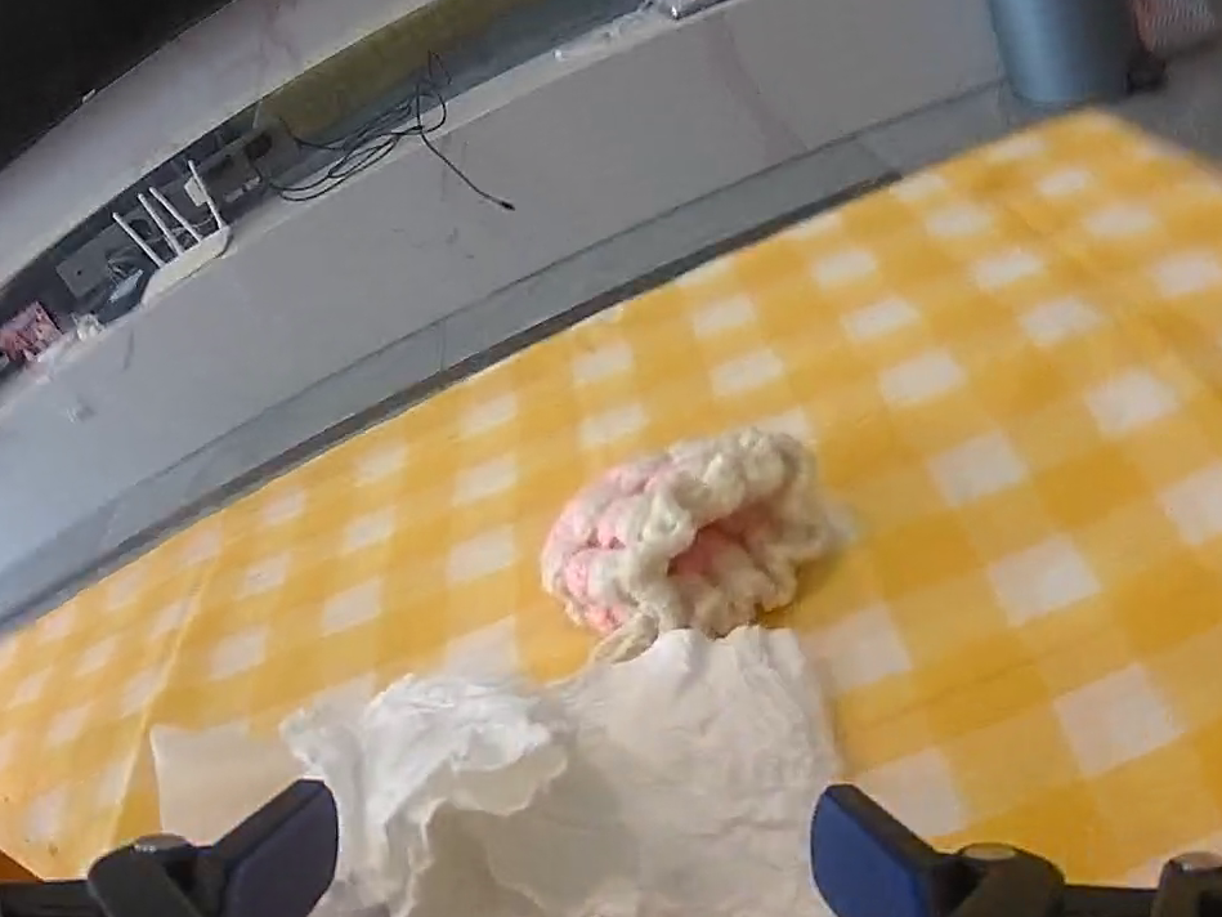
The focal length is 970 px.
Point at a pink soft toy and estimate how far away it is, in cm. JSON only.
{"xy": [703, 531], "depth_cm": 29.3}
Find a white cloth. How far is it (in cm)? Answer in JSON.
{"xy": [609, 827], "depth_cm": 22.6}
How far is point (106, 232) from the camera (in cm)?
168.9
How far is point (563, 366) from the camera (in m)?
0.472
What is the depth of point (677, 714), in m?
0.257
